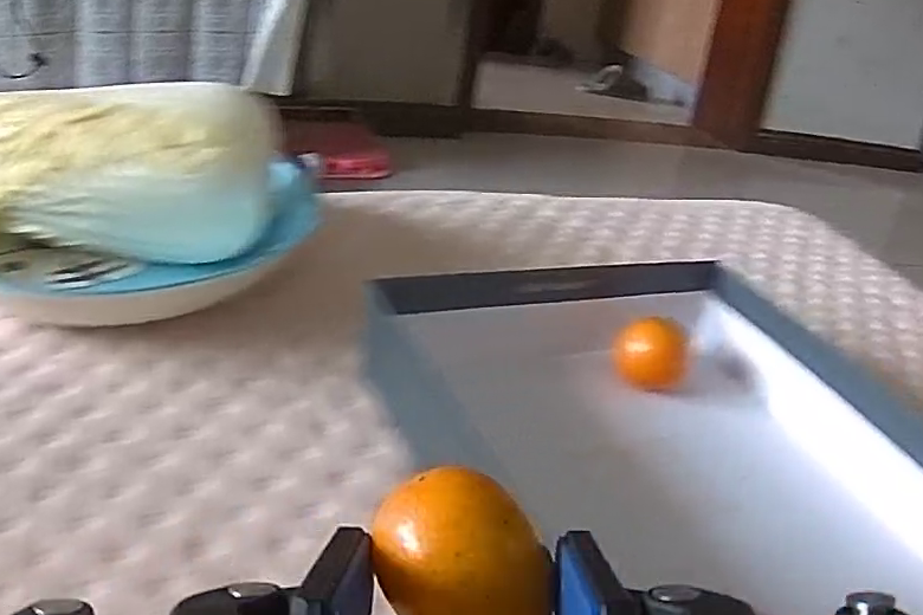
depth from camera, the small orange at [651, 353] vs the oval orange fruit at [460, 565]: farther
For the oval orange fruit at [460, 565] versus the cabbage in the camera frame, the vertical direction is down.
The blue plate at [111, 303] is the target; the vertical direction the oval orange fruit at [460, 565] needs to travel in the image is up.
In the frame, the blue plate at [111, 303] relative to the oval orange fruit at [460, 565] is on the left.
